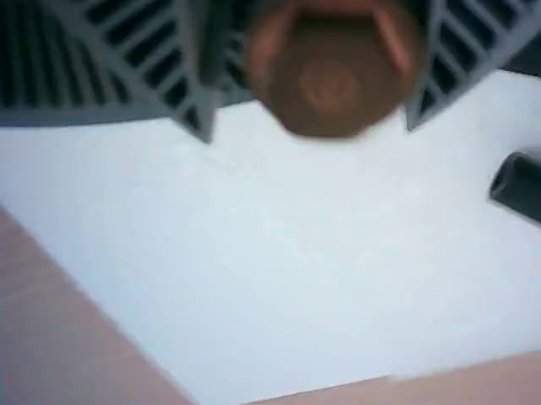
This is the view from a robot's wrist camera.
In the real scene, point (194, 360) and point (193, 345) are separated by 0.8 cm, point to point.
In camera coordinates, point (146, 340) has a depth of 20.8 cm.
Point (194, 360) is at a depth of 21.1 cm.
The z-distance from the camera to point (193, 345) is 21.4 cm.
From where the picture was taken, point (99, 314) is about 20.9 cm away.
The camera's distance to point (188, 352) comes out to 21.2 cm.
The camera is separated from point (95, 278) by 21.6 cm.
